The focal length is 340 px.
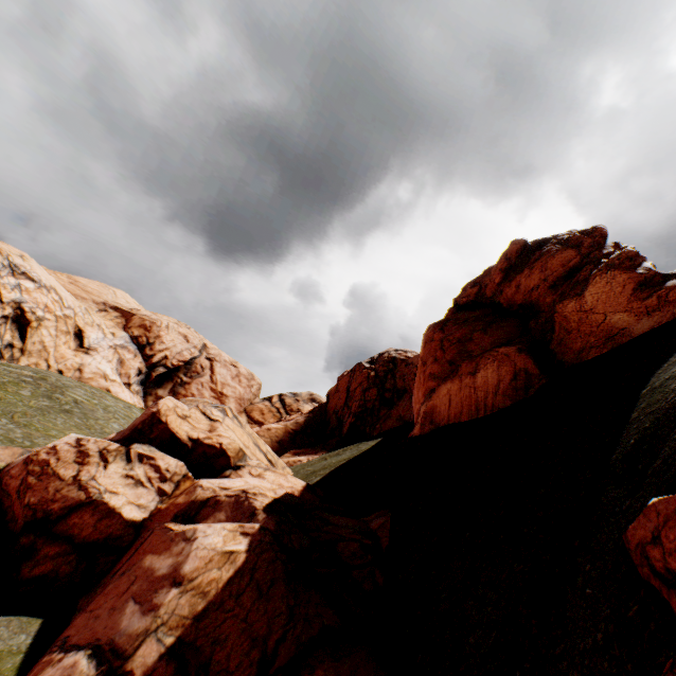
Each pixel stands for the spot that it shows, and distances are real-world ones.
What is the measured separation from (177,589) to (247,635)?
177 cm

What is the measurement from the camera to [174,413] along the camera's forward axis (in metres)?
16.5

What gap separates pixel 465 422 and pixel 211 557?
36.1ft

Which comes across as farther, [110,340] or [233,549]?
[110,340]

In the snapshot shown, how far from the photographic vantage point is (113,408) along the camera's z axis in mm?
33009

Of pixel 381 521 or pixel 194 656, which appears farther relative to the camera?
pixel 381 521

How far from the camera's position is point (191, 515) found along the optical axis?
36.0ft

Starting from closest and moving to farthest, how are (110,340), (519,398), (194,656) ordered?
(194,656) → (519,398) → (110,340)

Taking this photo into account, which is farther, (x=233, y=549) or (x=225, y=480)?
(x=225, y=480)

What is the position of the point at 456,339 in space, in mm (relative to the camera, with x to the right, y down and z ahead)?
(5926, 100, 16964)

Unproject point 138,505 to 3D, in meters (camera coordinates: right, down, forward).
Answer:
(-7.10, 5.99, 12.07)

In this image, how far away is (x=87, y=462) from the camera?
12580 mm

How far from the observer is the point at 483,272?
18.9m

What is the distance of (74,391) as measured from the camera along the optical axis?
31.5 meters

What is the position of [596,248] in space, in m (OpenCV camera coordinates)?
(10.71, -3.70, 14.06)

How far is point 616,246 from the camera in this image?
1443cm

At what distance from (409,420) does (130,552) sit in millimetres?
24262

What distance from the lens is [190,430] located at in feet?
54.4

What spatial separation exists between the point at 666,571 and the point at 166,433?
16707 mm

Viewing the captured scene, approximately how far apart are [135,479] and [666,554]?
1483 cm

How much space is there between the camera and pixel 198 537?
336 inches

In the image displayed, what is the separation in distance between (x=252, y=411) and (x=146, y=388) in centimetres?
1845

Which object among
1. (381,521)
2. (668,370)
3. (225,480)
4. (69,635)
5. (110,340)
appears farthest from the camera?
(110,340)
